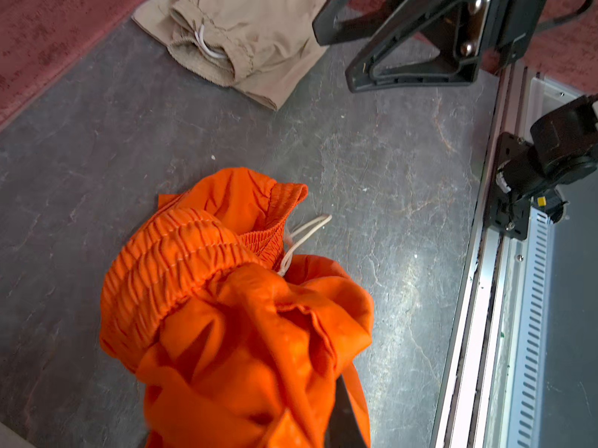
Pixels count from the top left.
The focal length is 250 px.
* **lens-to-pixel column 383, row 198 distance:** 40.4 centimetres
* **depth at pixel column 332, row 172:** 41.4 centimetres
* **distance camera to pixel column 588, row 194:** 42.8 centimetres
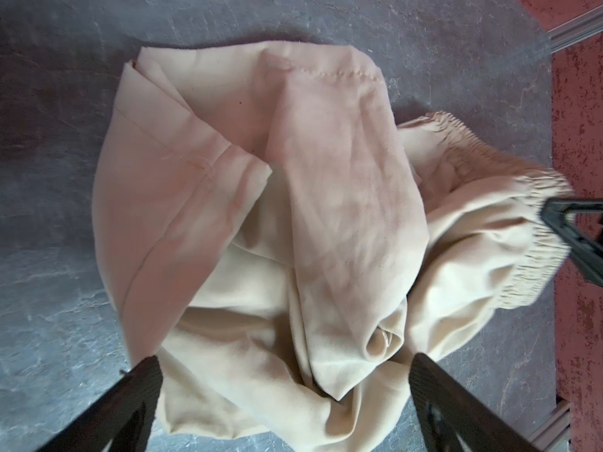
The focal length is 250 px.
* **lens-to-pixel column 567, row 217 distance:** 19.6 centimetres
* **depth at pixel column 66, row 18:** 13.8 centimetres
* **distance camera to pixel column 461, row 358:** 35.8 centimetres
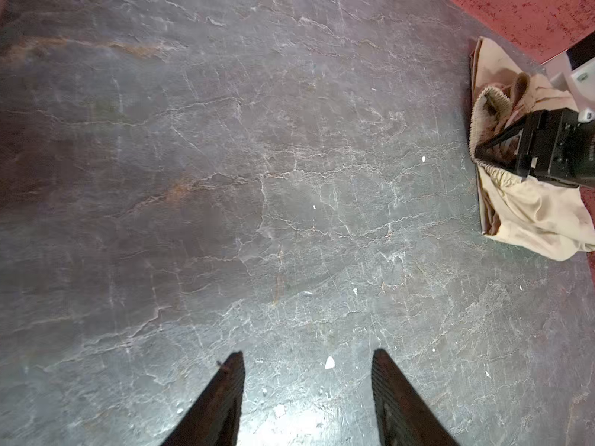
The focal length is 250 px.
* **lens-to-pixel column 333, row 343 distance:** 20.7 centimetres
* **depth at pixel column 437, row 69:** 34.8 centimetres
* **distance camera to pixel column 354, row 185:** 24.6 centimetres
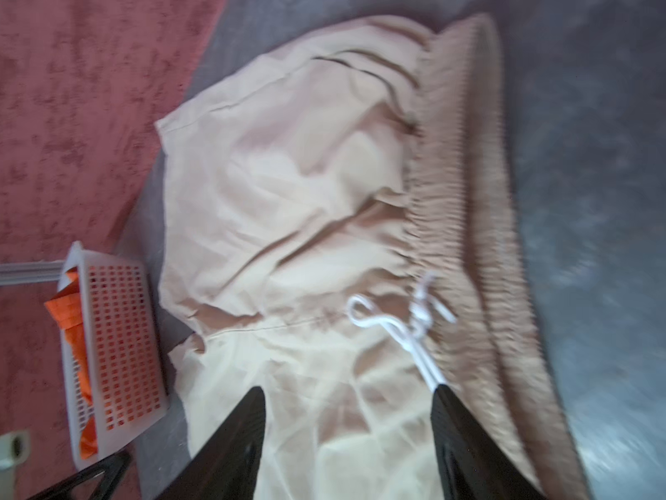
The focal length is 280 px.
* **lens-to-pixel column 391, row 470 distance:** 19.8 centimetres
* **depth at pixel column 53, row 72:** 38.7 centimetres
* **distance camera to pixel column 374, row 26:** 19.7 centimetres
